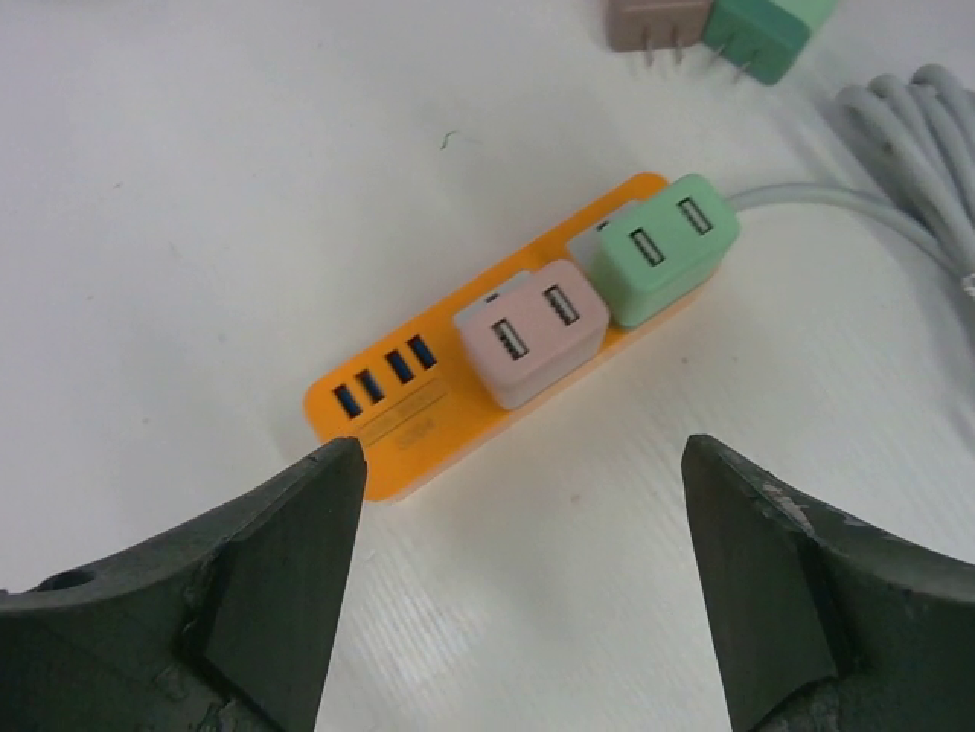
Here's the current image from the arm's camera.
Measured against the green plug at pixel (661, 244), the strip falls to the left in the image.
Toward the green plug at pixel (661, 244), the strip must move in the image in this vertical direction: up.
